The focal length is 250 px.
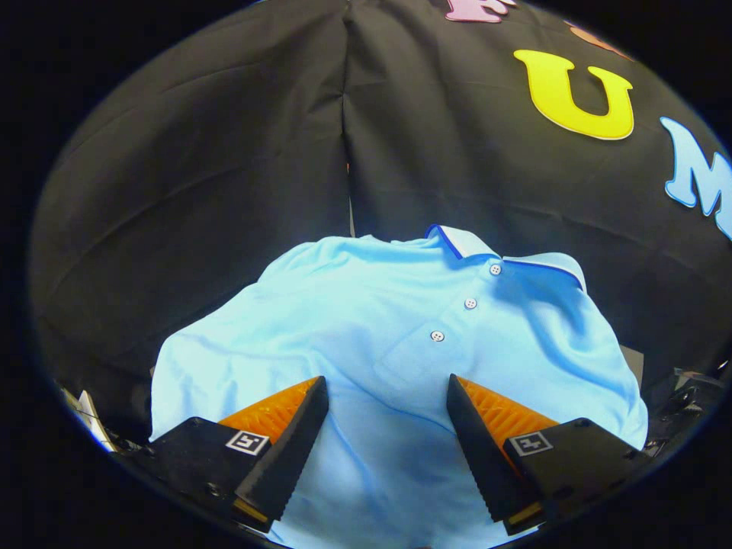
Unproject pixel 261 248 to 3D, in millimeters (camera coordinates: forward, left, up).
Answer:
(613, 276, 80)

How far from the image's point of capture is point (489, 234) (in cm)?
60.9

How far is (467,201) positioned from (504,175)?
12.8 centimetres

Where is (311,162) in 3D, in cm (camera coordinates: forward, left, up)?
(55.7, 14.3, 32.1)

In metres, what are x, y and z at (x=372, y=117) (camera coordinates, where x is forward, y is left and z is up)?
(0.507, -0.002, 0.451)

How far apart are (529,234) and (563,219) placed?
0.350 feet

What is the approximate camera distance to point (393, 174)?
597 mm

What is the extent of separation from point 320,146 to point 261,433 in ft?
2.125

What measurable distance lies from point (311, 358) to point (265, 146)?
0.562 metres

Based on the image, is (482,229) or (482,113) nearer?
(482,113)

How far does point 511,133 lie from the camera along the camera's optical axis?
417 mm

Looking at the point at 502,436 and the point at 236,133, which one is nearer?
the point at 502,436

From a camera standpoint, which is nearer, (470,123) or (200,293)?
(470,123)

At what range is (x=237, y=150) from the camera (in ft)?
1.491

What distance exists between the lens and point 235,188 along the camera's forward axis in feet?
1.641

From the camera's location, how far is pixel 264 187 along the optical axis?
0.540m

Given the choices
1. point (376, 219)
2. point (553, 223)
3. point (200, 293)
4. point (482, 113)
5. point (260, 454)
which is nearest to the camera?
point (260, 454)

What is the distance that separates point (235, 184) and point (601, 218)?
0.881 meters

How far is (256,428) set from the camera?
0.267 feet

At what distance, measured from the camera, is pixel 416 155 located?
21.57 inches

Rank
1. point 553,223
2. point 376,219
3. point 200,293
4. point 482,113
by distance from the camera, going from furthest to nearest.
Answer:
point 376,219 → point 200,293 → point 553,223 → point 482,113

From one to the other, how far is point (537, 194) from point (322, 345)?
0.607 m

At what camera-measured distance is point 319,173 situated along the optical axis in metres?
0.583
